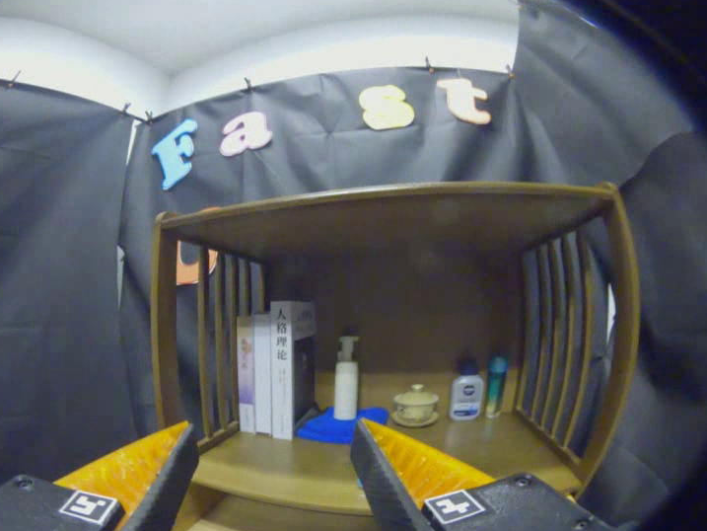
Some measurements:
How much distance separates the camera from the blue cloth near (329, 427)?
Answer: The blue cloth near (329, 427) sits about 47 cm away.
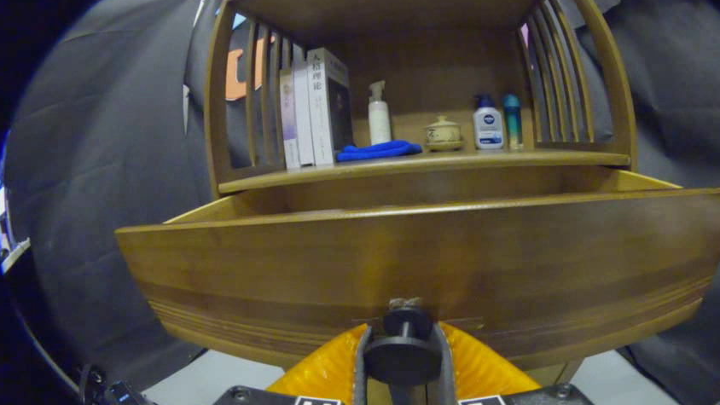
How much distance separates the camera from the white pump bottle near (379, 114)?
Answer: The white pump bottle near (379, 114) sits about 57 cm away.
